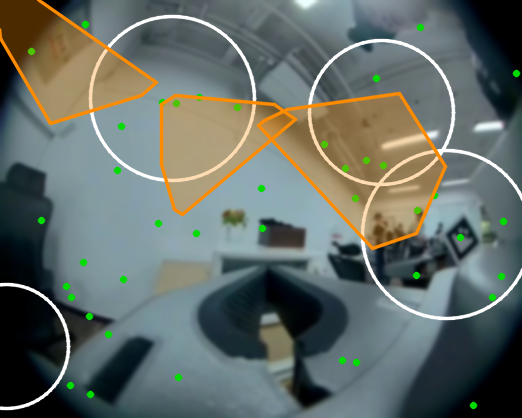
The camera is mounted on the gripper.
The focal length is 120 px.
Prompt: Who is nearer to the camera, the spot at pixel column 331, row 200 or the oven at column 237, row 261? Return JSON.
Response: {"result": "oven at column 237, row 261"}

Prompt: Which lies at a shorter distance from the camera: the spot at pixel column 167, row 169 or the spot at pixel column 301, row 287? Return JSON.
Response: {"result": "spot at pixel column 301, row 287"}

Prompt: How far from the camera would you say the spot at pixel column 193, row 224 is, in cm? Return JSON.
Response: {"result_cm": 95.8}

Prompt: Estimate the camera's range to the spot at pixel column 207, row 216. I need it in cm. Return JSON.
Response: {"result_cm": 103.9}

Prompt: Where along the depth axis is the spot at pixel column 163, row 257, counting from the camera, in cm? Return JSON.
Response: {"result_cm": 77.4}

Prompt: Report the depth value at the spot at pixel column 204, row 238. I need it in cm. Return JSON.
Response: {"result_cm": 100.3}

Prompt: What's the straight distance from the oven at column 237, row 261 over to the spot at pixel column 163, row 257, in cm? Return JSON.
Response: {"result_cm": 86.1}

